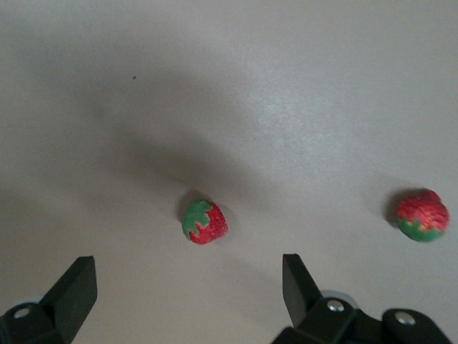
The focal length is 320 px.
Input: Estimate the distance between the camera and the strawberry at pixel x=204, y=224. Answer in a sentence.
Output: In this image, the depth of the strawberry at pixel x=204, y=224 is roughly 0.222 metres.
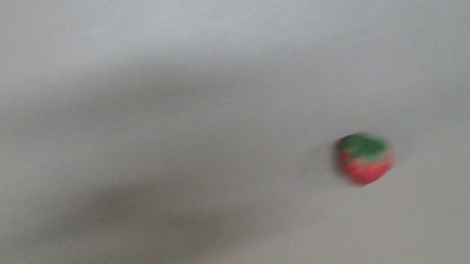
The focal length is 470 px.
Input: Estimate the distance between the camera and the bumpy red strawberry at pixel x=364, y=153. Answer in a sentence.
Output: In this image, the depth of the bumpy red strawberry at pixel x=364, y=153 is roughly 0.314 metres.
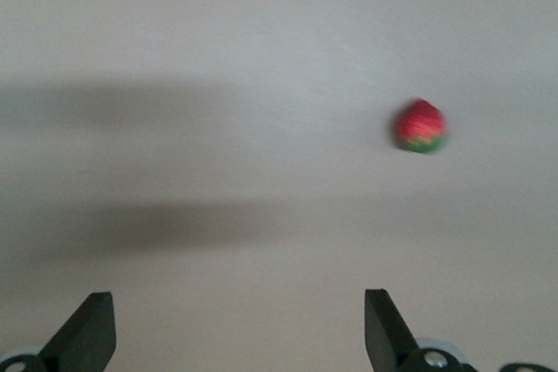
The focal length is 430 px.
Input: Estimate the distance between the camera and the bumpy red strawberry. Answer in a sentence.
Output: In this image, the depth of the bumpy red strawberry is roughly 0.285 metres.
